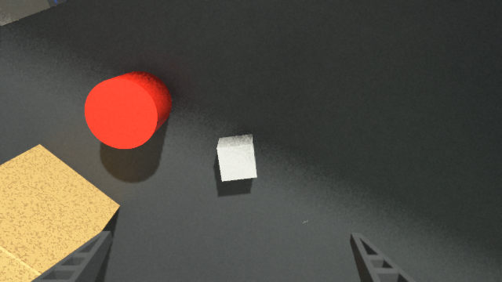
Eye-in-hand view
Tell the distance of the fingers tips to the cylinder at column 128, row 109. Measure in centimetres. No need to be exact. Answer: roughly 12 centimetres
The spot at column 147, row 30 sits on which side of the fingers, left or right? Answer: left
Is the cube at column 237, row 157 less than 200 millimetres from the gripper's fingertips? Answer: yes
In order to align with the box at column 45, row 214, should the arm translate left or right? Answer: left
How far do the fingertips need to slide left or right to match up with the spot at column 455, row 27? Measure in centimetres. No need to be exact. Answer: right by 15 centimetres
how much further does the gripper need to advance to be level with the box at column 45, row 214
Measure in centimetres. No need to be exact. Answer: roughly 7 centimetres
